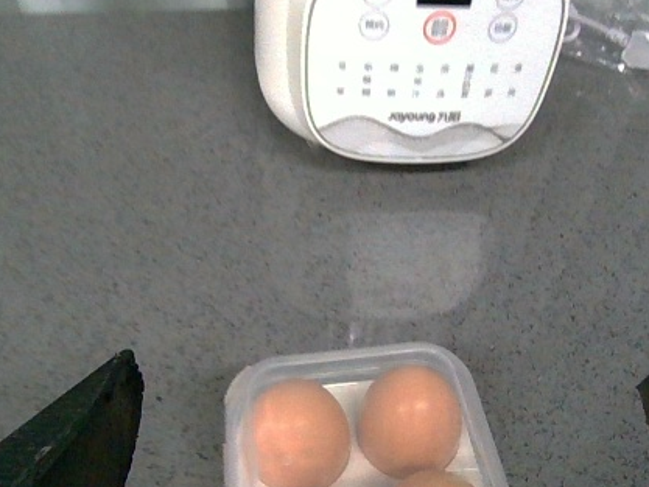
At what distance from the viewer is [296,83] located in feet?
1.232

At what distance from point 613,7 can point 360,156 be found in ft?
1.065

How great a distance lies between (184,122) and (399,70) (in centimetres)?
18.1

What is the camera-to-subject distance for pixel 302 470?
8.62 inches

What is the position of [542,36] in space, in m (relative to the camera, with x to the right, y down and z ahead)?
(0.127, -0.120, 0.357)

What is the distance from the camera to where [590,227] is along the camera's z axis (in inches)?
15.86

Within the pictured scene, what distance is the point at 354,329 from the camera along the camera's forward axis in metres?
0.334

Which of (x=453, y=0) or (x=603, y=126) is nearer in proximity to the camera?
(x=453, y=0)

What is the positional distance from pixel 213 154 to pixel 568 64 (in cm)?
34.0

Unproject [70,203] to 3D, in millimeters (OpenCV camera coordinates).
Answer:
(-161, -26, 398)

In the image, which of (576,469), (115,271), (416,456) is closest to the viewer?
(416,456)

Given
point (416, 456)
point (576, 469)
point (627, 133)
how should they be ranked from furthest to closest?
point (627, 133)
point (576, 469)
point (416, 456)

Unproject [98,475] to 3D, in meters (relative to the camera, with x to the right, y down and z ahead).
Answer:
(-0.031, 0.031, 0.085)

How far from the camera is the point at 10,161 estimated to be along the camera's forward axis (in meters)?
0.426

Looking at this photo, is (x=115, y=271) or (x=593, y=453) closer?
(x=593, y=453)

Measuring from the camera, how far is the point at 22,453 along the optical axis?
7.4cm

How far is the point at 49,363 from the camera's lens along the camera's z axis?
31.1 centimetres

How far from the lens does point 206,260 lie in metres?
0.365

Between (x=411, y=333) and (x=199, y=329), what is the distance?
113 millimetres

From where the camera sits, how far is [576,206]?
1.371ft

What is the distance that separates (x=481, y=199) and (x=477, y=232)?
0.034m

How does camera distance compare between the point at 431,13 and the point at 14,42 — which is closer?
the point at 431,13

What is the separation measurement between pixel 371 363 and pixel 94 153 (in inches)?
11.06
